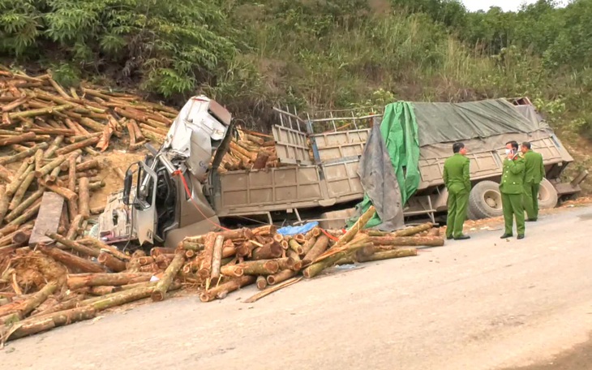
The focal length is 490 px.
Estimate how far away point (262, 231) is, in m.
6.92
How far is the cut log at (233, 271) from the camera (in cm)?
638.7
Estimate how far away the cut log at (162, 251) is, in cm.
757.8
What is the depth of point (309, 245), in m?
6.94
